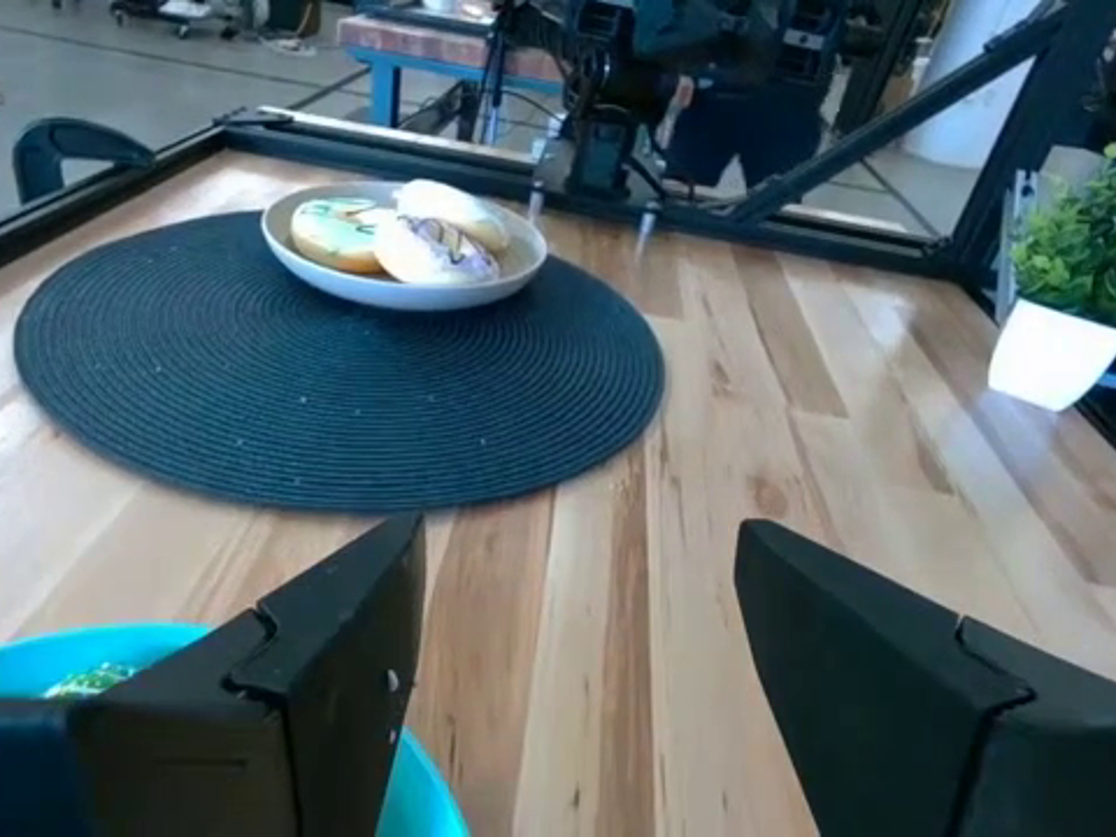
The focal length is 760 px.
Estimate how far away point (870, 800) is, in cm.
7.5
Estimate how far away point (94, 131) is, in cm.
58.3
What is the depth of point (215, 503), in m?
0.324
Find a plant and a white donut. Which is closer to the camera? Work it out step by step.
Plant: at (1110, 247), depth ≈ 47.6 cm
White donut: at (426, 198), depth ≈ 54.2 cm
Comparison: 47.6 < 54.2
Closer to the camera: plant
